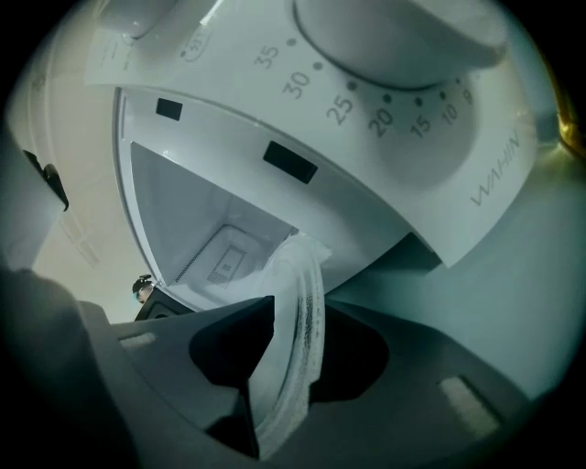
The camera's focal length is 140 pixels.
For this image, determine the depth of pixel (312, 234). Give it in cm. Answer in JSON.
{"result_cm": 8.3}
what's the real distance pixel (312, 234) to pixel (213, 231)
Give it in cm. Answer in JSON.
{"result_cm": 33.5}
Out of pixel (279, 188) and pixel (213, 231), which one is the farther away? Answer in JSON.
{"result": "pixel (213, 231)"}
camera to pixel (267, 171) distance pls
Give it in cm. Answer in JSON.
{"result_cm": 6.2}
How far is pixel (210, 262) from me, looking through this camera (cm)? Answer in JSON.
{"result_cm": 30.6}
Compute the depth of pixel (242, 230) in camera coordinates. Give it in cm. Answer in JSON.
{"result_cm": 41.9}
